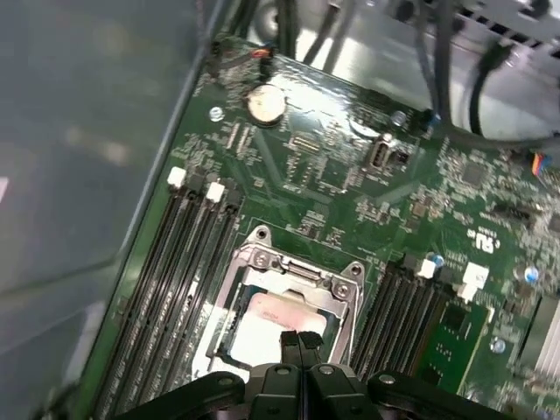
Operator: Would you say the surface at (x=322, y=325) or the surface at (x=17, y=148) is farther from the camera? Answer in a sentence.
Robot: The surface at (x=322, y=325) sits farther back.
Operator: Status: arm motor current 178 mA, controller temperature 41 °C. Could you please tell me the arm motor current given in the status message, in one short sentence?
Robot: The arm motor current is 178 mA.
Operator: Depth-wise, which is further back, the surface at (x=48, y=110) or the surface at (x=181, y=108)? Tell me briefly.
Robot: The surface at (x=181, y=108), I'd say.
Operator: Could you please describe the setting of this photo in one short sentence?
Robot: A green circuit board is mounted inside a grey metal case.
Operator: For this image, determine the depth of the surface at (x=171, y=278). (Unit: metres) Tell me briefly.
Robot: About 0.19 m from the camera.
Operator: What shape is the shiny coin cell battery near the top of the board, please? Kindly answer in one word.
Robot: Round
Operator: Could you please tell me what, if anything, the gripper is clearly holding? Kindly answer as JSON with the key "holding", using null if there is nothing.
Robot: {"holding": null}
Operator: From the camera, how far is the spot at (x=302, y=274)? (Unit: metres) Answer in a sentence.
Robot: That's 0.19 m.
